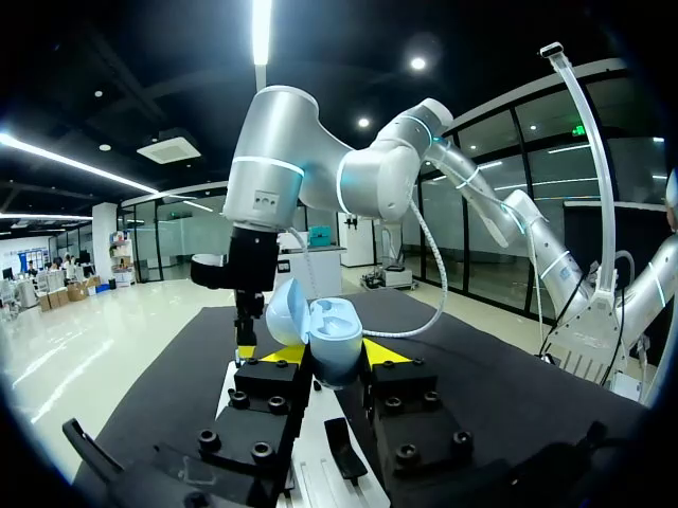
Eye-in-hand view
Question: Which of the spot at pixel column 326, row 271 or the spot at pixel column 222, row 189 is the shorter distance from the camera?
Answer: The spot at pixel column 326, row 271.

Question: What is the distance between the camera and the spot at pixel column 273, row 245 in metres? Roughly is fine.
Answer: 0.3 m.

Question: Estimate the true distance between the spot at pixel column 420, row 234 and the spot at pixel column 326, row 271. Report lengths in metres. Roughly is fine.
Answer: 1.8 m.

